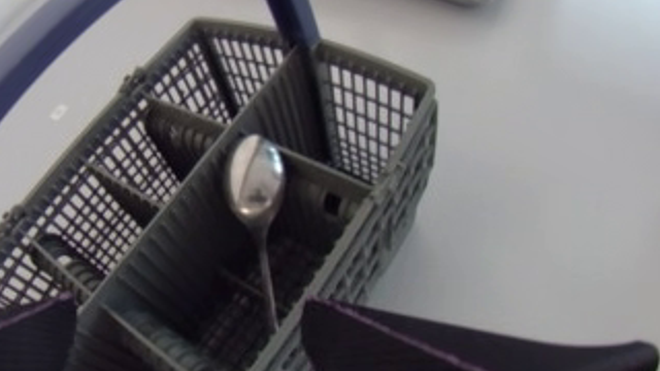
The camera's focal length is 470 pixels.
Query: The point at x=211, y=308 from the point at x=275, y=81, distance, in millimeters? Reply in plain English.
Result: Straight line: 128 mm.
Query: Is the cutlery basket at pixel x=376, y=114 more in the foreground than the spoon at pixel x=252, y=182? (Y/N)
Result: N
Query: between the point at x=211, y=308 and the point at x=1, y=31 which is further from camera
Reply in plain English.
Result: I think the point at x=1, y=31.
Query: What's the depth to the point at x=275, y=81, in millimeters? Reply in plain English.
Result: About 221 mm from the camera.
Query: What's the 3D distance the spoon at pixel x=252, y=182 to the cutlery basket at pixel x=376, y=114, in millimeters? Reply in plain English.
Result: They're about 79 mm apart.
